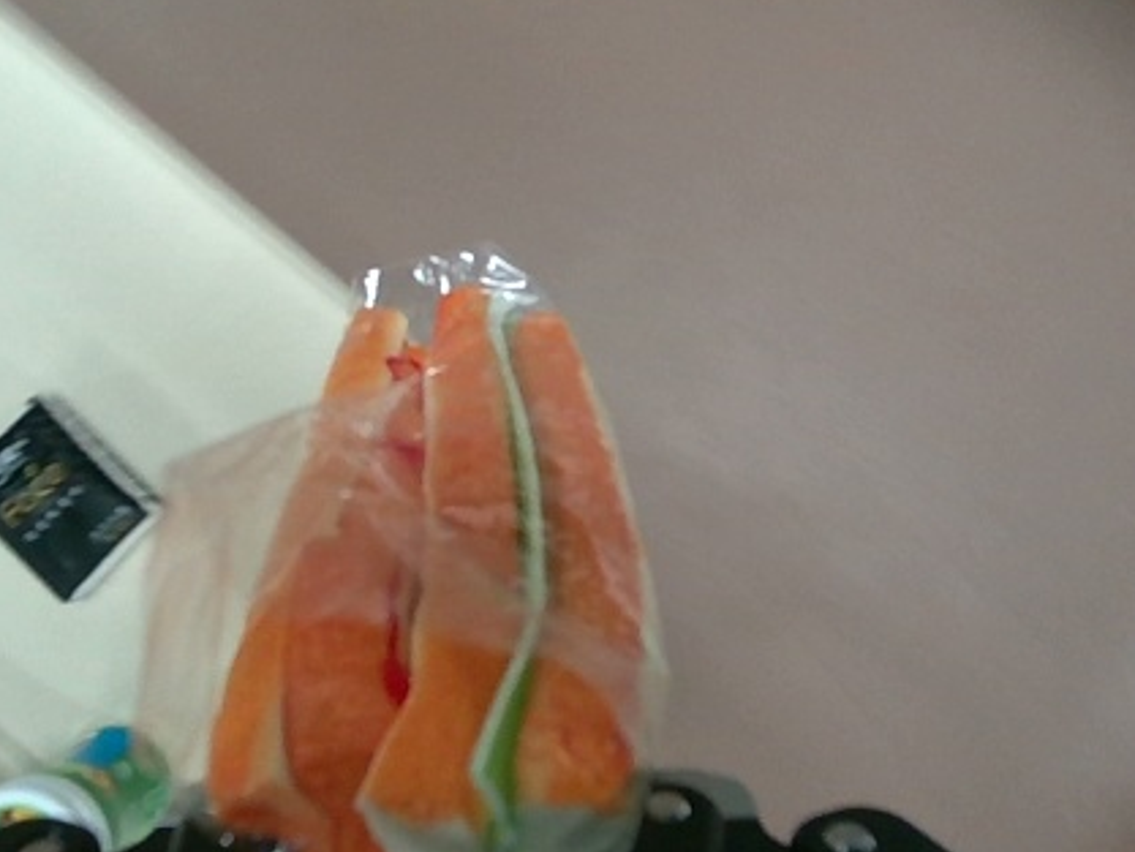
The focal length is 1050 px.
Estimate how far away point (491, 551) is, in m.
0.13
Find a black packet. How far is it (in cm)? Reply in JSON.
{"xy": [53, 494], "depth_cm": 43.5}
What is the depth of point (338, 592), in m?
0.12
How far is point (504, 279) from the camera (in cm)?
46.3
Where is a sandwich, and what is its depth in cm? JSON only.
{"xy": [445, 600], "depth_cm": 12.3}
